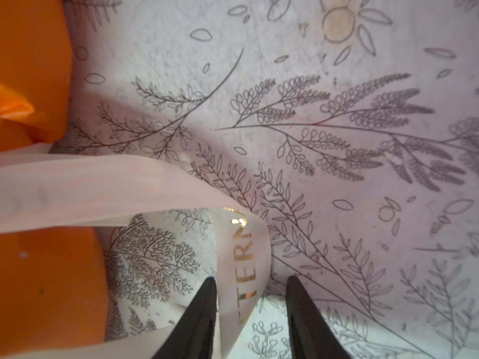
end effector approach offset of the paper at (357, 115) (m): 0.013
left/right shift for the orange wrap at (38, 288) (m): 0.077 to the left
Cam view up-or-down from the gripper axis for the orange wrap at (38, 288): up
the paper at (357, 115) horizontal side vs hand: right
up/down move to align with the paper at (357, 115) (tool frame) (m): 0.073 up
